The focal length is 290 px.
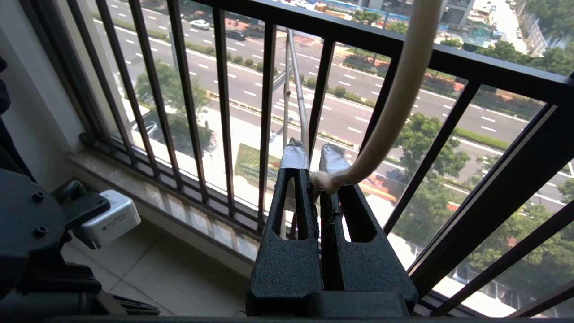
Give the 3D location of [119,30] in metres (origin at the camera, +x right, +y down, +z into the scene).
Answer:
(-0.538, -0.422, 0.893)

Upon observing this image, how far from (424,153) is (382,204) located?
20.7cm

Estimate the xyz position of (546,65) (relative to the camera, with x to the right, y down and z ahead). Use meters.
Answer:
(0.399, -0.159, 0.459)

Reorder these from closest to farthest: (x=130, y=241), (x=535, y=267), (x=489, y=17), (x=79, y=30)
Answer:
(x=489, y=17) < (x=535, y=267) < (x=79, y=30) < (x=130, y=241)

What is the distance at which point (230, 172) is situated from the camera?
1.011 m

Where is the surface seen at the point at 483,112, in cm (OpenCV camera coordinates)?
(35.7, -10.0, 54.5)

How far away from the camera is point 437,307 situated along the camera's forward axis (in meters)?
0.911

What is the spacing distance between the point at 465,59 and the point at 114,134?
138.4 centimetres

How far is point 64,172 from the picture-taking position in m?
1.395

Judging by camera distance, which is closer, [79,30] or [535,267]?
[535,267]

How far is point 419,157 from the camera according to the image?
0.660 m

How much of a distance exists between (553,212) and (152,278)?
4.522 ft

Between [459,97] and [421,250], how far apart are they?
519 millimetres

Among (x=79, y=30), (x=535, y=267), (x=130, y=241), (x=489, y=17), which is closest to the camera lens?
(x=489, y=17)

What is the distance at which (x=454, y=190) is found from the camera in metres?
0.689

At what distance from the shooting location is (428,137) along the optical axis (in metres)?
0.620

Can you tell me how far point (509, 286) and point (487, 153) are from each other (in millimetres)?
416

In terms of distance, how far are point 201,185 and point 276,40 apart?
2.304 feet

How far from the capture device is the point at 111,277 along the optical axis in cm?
126.5

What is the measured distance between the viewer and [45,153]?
1257 mm

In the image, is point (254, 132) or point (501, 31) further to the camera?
point (254, 132)

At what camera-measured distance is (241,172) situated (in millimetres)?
1035

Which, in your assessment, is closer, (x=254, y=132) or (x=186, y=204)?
(x=254, y=132)
